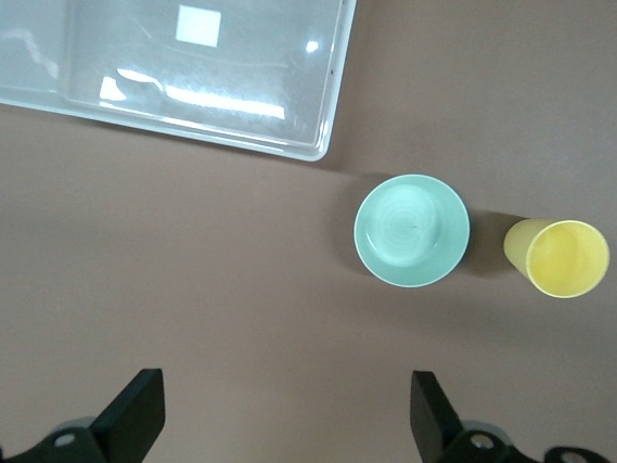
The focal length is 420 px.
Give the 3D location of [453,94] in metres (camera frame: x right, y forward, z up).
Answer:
(0.157, 0.452, 0.148)

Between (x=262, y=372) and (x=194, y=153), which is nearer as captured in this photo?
(x=194, y=153)

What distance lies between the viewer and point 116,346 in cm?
52.2

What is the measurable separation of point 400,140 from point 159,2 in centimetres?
29.9

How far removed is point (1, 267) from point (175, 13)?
1.202 feet

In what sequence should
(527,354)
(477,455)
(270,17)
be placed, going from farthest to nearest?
(527,354) > (270,17) > (477,455)

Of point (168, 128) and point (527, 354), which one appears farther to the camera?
point (527, 354)

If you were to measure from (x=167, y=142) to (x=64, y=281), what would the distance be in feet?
0.704

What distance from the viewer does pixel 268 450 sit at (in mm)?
535

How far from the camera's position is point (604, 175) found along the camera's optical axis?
1.501ft

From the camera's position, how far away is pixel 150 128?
44.6 centimetres

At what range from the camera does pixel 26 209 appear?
0.499m

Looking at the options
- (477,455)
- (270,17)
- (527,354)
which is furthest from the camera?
(527,354)

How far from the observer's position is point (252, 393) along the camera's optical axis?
523 mm

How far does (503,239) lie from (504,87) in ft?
0.546

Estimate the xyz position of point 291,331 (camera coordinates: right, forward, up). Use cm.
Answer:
(-2.1, 50.7, -12.1)

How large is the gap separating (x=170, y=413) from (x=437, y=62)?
52.7 centimetres

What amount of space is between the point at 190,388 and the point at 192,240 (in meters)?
0.191

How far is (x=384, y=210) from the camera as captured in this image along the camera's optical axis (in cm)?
47.7

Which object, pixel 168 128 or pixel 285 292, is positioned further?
pixel 285 292

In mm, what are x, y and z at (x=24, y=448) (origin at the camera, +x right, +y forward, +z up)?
(-377, 554, -288)

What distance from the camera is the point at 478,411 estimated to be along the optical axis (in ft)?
1.677

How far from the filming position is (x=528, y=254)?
0.401 m
